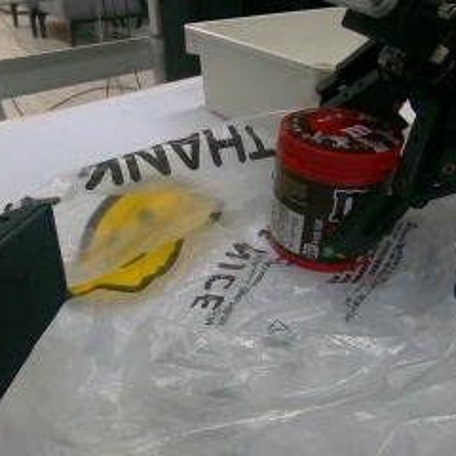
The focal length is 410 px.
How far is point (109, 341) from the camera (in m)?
0.184
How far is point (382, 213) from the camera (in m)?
0.198
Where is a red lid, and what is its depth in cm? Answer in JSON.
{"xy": [339, 147], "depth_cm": 19.2}
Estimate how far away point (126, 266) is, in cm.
21.7
